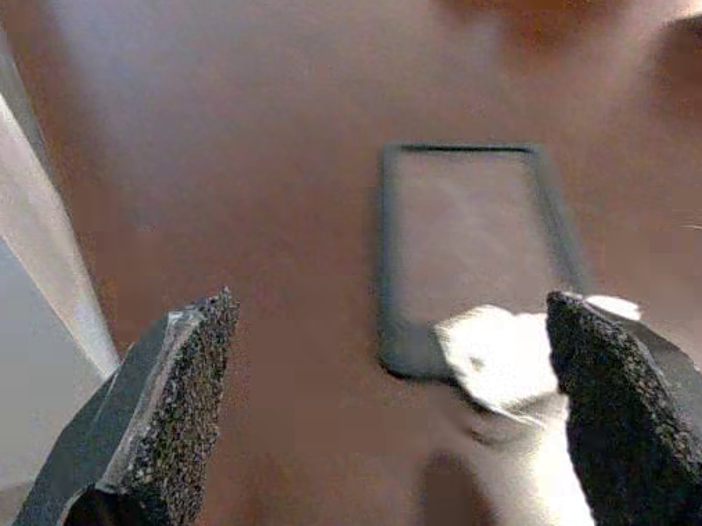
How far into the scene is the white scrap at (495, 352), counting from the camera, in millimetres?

149 mm.

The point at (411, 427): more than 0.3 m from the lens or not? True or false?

False.

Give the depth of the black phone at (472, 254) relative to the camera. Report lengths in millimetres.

180 mm.

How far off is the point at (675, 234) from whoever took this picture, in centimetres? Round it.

19 cm.

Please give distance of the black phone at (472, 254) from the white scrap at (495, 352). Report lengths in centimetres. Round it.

4 cm.

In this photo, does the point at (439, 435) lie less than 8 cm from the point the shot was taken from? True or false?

False.

